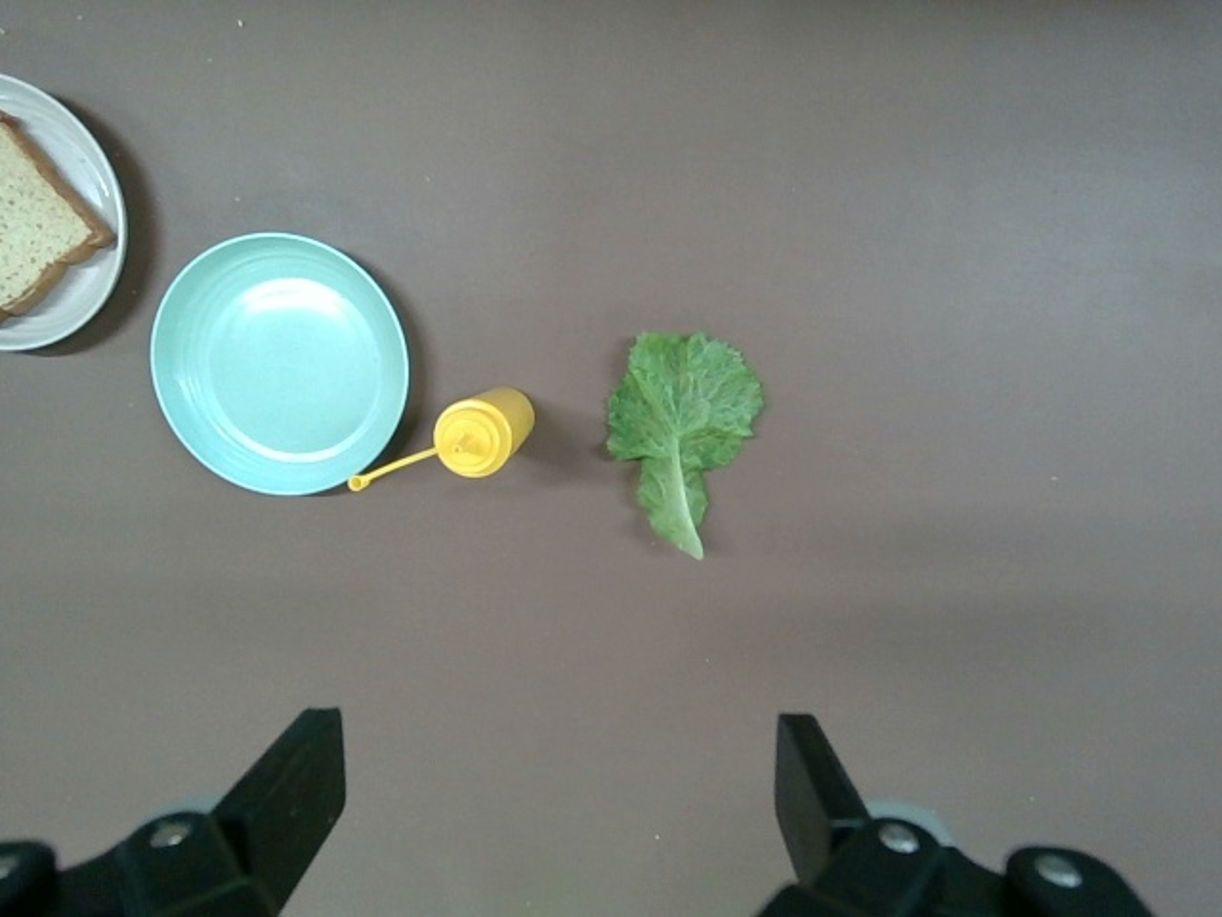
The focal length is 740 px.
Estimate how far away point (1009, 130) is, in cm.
54.3
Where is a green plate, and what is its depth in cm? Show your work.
Pixel: (279, 363)
Edge pixels: (279, 234), (279, 495)
Apparent span = 495 − 234 = 261 px
True span ≈ 19.9 cm
Distance from the camera = focal length × true span ÷ apparent span = 740 × 19.9 ÷ 261 = 56.4 cm
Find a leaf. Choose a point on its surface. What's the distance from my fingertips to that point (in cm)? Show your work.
Where the fingertips would meet: pixel (567, 731), depth ≈ 16.4 cm
Leaf: pixel (682, 417), depth ≈ 56.3 cm
Ahead = object depth − fingertip depth = 56.3 − 16.4 = 39.9 cm
Right of the fingertips ≈ 6.1 cm
Down from the fingertips ≈ -9.4 cm
Straight-line distance = √(ahead² + right² + down²) = √(39.9² + 6.1² + (-9.4)²) = 41.4 cm
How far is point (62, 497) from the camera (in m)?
0.61
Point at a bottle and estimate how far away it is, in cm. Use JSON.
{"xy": [478, 434], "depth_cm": 43.6}
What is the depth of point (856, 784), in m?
0.63
